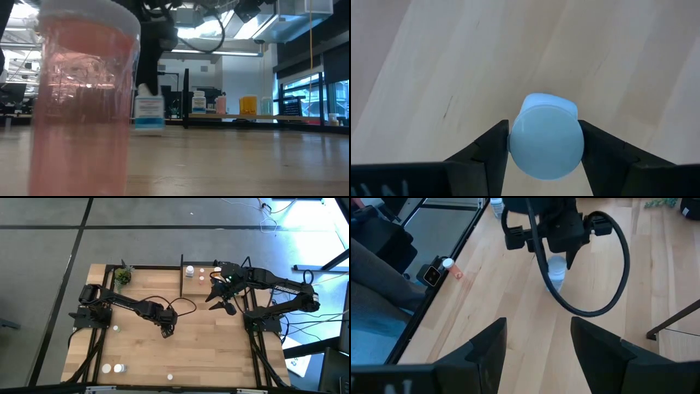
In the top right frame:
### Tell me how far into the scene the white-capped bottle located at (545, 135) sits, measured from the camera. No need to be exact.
93 millimeters

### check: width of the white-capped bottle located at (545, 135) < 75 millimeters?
yep

